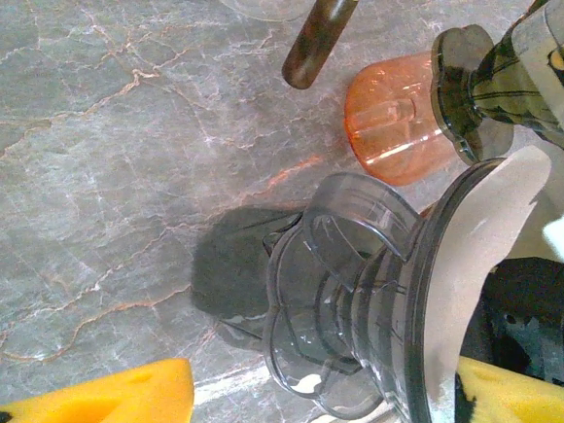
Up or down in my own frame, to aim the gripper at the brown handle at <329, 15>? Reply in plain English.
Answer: In gripper coordinates, pointing straight at the brown handle at <329, 15> requires the gripper to move up.
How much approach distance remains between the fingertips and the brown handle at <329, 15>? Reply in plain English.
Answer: The fingertips would come level with the brown handle at <329, 15> after a forward move of 17.1cm.
